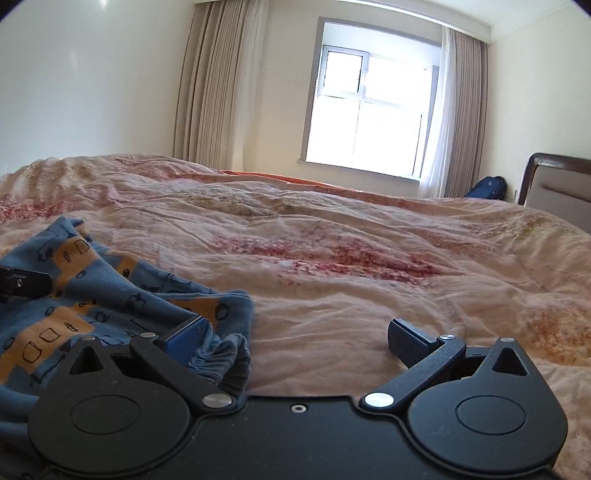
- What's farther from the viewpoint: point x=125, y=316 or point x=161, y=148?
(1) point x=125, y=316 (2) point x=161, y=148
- (2)
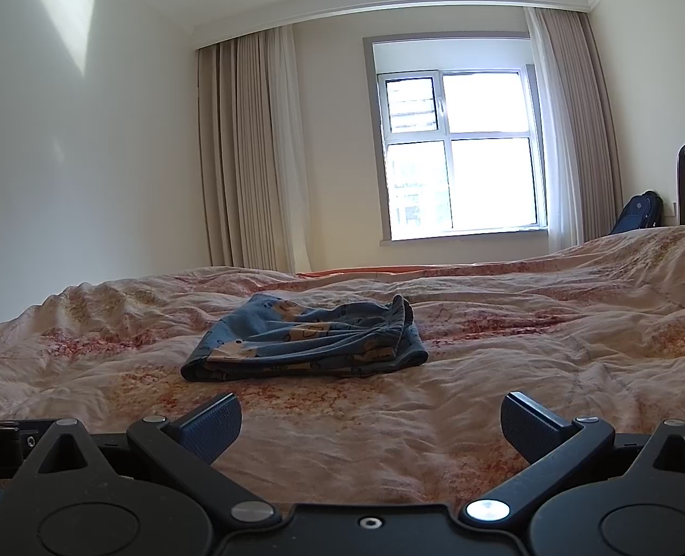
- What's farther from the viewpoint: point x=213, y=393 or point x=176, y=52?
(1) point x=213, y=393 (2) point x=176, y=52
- (2)
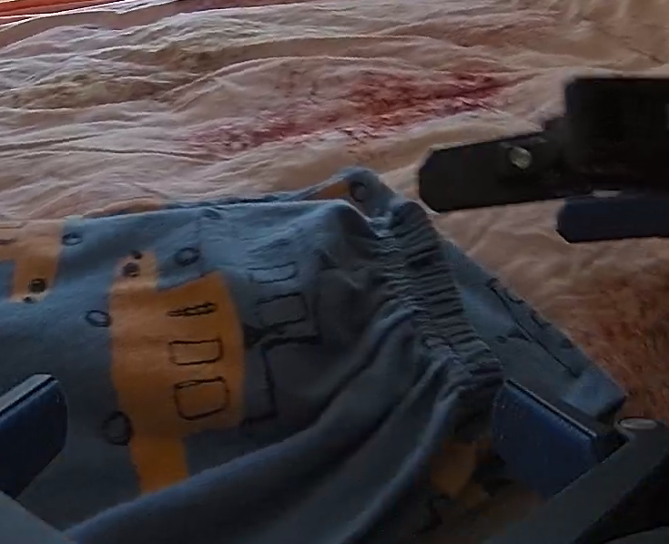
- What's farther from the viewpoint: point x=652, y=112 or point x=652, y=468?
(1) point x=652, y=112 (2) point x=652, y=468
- (1)
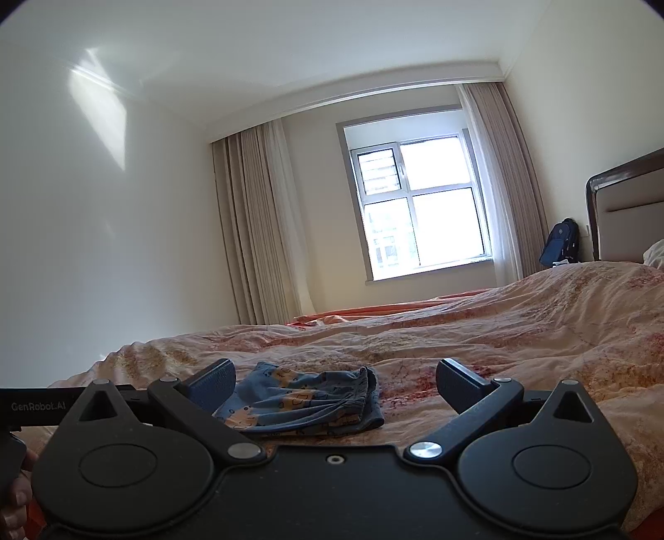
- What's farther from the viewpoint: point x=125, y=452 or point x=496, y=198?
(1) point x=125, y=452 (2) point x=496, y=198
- (2)
